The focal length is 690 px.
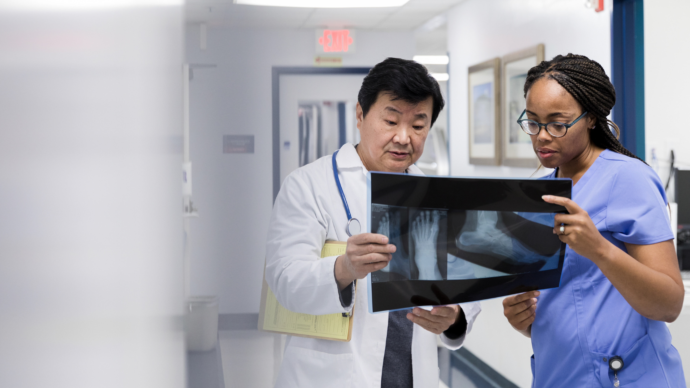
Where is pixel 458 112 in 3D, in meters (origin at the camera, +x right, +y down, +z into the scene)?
(0.91, -0.65, 5.47)

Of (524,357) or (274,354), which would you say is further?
(524,357)

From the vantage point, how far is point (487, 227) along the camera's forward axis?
3.01 feet

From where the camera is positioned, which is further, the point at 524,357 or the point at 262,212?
the point at 524,357

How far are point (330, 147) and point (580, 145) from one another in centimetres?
540

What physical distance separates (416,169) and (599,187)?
1.07 feet

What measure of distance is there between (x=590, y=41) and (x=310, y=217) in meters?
2.72

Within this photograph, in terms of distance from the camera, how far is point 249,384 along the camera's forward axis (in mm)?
530

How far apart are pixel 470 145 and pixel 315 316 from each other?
4.21m

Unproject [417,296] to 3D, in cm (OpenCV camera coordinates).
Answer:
(9, 13, 88)

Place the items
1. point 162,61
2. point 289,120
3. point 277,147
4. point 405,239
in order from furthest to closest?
point 289,120 → point 405,239 → point 277,147 → point 162,61

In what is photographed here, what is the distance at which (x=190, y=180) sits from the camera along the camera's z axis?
0.42 m

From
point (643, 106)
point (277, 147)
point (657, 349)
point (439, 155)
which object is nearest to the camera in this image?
point (277, 147)

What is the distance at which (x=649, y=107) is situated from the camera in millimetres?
3949

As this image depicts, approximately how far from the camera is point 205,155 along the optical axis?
432 mm

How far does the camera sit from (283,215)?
1111 millimetres

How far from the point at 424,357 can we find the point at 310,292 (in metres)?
0.32

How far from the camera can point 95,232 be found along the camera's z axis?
0.22 m

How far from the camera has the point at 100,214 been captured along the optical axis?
230 mm

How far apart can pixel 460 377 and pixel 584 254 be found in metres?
3.79

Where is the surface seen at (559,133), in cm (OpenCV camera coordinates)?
(36, -10, 114)

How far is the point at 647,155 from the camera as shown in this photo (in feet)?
13.0

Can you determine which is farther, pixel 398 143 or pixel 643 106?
pixel 643 106
